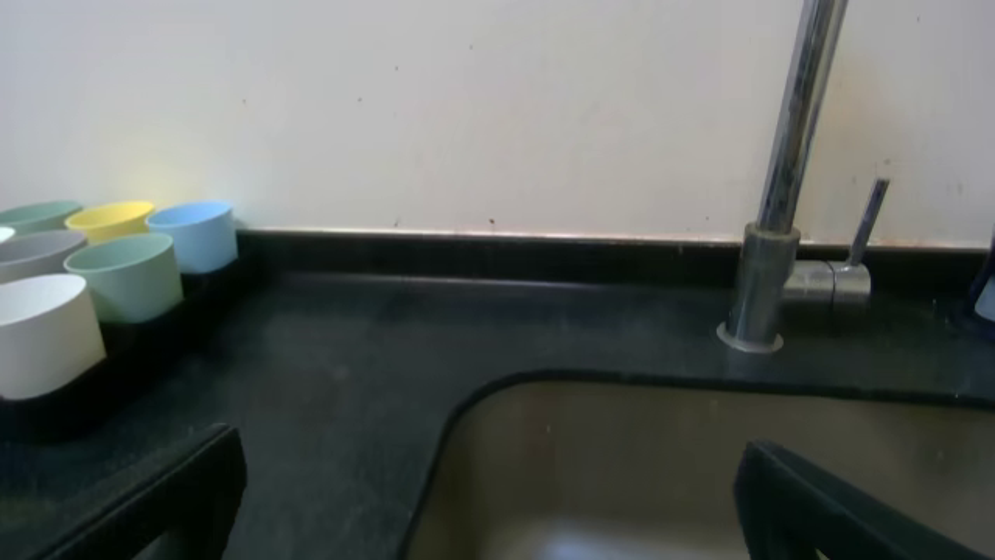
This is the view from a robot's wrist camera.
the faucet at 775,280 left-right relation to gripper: Right
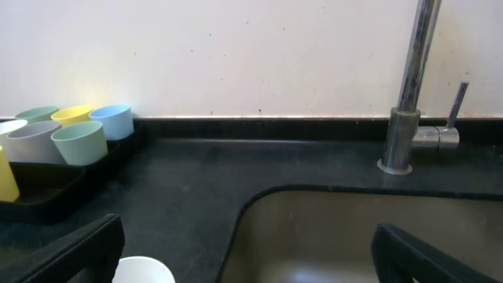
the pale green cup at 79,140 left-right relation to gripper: Left
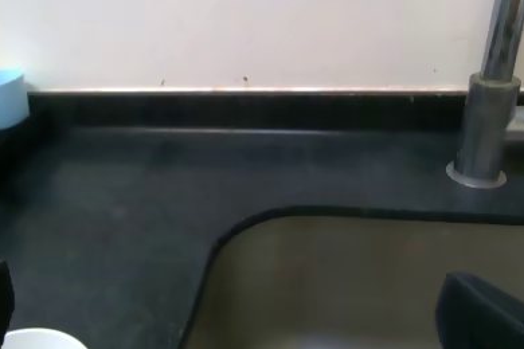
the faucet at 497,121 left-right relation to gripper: Right
